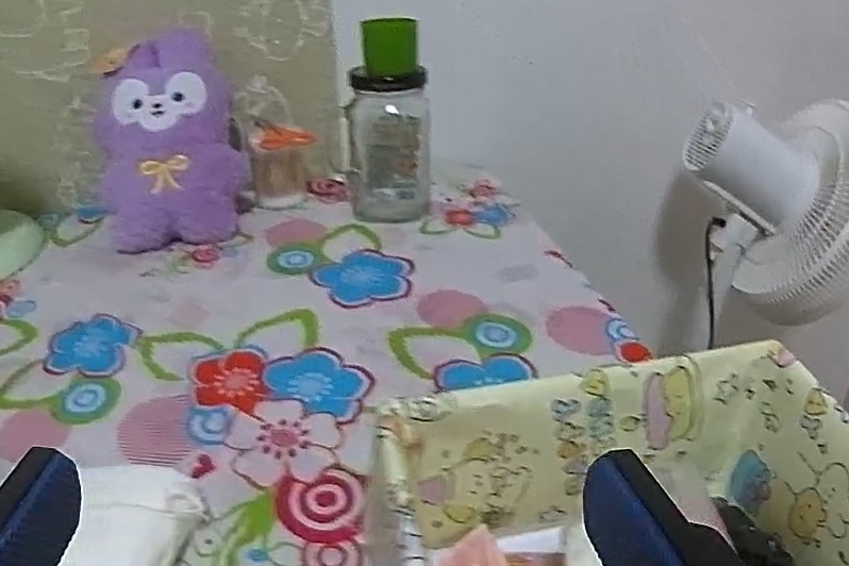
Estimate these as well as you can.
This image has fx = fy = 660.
For a person standing where the camera is and facing the same way, which hand, right or left, is farther from the purple plush?
=> right
Taking x as the pixel column, increasing rightward, which object would argmax over x return: the purple plush or the white fan?
=> the white fan
Suppose the image were accidentally flipped top-to-bottom. On which side of centre would the white fan then be, right or left?
=> right
